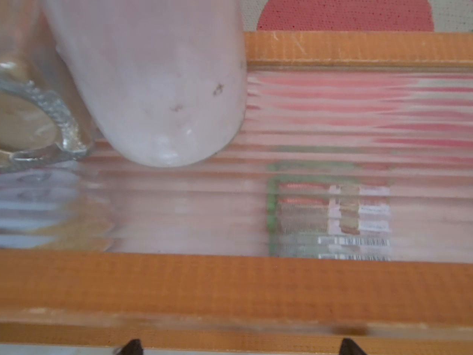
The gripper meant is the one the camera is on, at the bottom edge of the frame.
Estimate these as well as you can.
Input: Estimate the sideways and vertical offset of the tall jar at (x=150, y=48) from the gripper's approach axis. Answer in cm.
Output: left 2.6, up 9.4
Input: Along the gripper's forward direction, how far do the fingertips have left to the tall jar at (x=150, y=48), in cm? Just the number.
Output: 1.9
